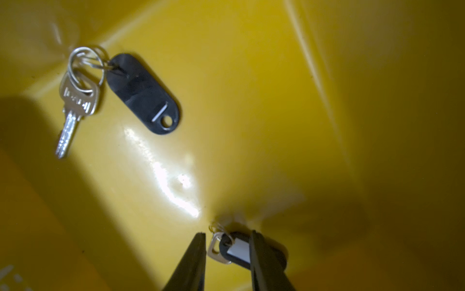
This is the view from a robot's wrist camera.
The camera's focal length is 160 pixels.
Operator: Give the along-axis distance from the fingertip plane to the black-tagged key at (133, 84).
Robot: 3.6 cm.
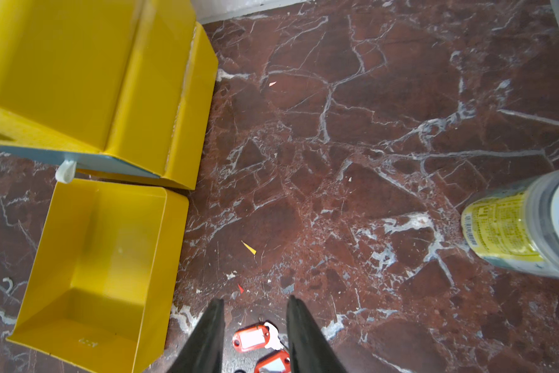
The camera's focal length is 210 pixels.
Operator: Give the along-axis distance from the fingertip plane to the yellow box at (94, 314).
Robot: 13.7 cm.
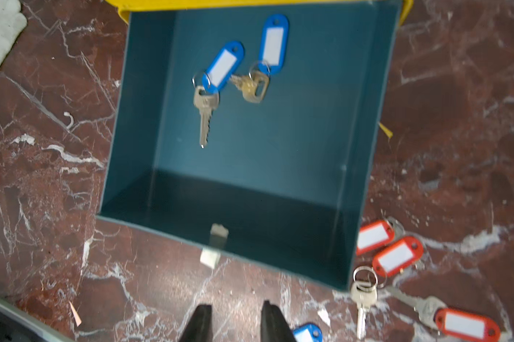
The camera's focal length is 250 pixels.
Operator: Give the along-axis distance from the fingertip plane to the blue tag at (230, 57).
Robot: 19.0 cm.
